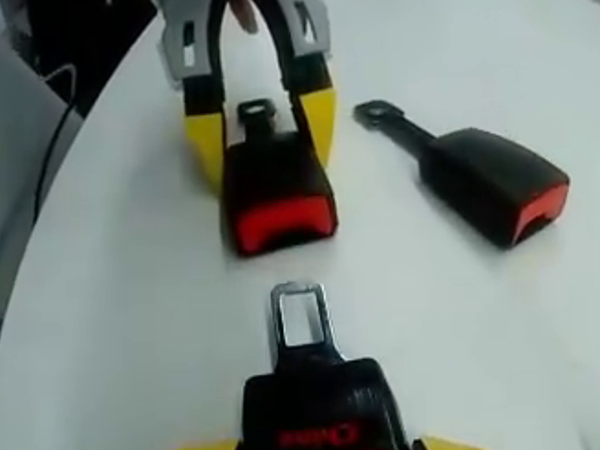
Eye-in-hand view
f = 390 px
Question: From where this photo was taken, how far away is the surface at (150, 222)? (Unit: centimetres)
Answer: 22.1 centimetres

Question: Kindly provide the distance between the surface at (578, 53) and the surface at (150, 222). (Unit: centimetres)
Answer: 53.7 centimetres

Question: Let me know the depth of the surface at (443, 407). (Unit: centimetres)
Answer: 12.3 centimetres

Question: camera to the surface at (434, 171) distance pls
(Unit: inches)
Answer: 7.9 inches

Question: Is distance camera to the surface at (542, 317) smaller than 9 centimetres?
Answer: no

